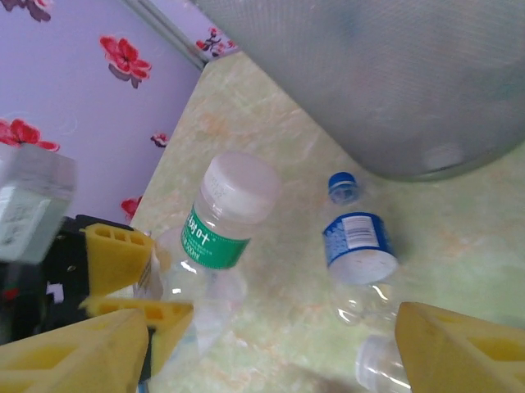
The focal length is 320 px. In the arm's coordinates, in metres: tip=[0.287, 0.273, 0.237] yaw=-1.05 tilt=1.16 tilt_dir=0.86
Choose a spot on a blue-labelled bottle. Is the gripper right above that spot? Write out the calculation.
Blue-labelled bottle: at (358, 246)
Spot straight below the gripper: (451, 377)
Offset right in the image ≈ -0.027 m
Offset up in the image ≈ 0.093 m
Image right, in the arm's axes = (cos(yaw), sin(yaw)) = (cos(-1.05), sin(-1.05)) = (0.498, -0.867)
Image up, in the arm's axes = (-sin(yaw), cos(yaw)) = (0.867, 0.498)
Move = offset right × image right + offset up × image up = -0.027 × (0.498, -0.867) + 0.093 × (0.867, 0.498) = (0.067, 0.070) m
New position = tip + move = (0.287, 0.273) + (0.067, 0.070) = (0.354, 0.343) m
Length of the move = √(0.067² + 0.070²) = 0.097 m
Lined up (within 0.02 m)? 0.097 ≥ 0.02, so no
